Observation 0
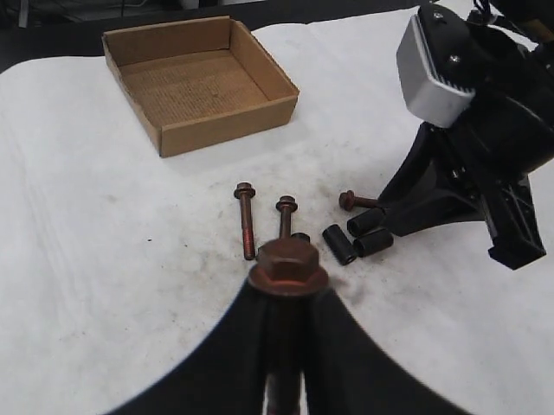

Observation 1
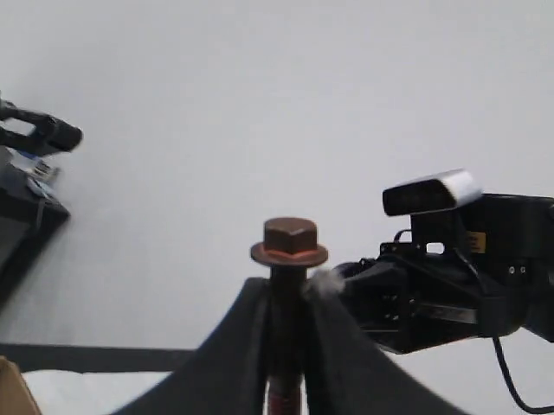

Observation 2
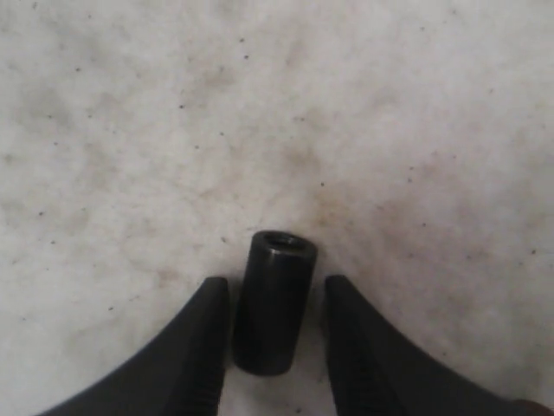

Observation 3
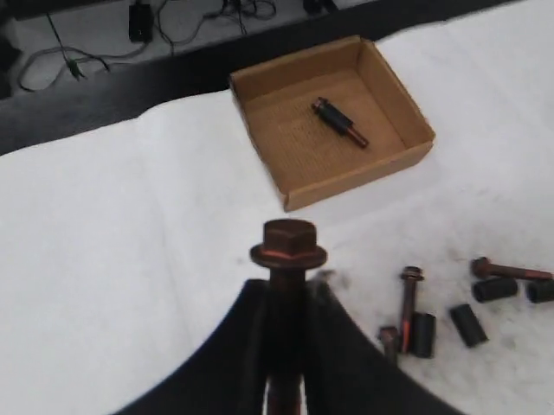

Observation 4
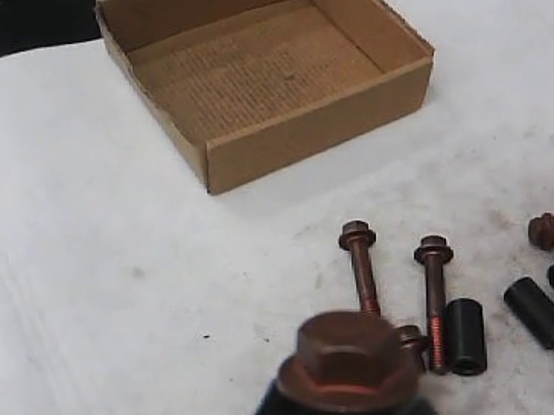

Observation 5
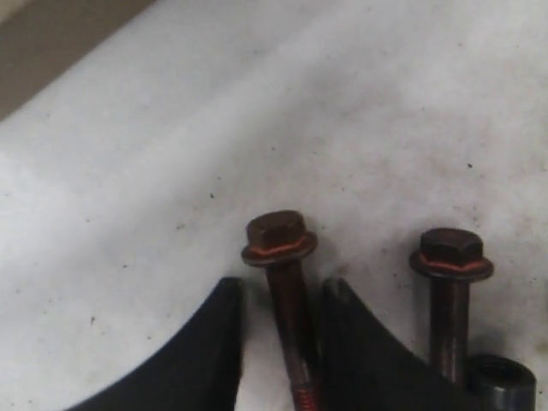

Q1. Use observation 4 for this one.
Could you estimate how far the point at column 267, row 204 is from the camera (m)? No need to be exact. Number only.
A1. 0.42

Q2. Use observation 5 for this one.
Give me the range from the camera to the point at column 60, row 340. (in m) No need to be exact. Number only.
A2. 0.12

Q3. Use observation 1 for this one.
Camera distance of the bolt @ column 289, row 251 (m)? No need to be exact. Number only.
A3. 0.10

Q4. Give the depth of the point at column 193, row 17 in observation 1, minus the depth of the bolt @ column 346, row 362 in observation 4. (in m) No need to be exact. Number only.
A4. 0.72

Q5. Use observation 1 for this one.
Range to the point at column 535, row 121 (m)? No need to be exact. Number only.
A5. 0.70

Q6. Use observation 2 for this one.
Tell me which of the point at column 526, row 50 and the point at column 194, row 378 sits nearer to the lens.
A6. point at column 194, row 378

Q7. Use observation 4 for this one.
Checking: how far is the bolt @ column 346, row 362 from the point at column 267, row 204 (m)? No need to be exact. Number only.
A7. 0.32

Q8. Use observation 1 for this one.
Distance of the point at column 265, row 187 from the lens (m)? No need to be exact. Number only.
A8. 0.76

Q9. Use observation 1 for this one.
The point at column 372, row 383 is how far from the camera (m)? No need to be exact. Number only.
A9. 0.07

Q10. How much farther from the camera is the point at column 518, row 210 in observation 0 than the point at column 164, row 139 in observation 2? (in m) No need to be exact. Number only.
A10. 0.11

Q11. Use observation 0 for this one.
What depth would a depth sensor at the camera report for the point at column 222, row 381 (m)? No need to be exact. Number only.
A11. 0.07

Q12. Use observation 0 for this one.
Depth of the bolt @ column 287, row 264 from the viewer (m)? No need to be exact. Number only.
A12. 0.10

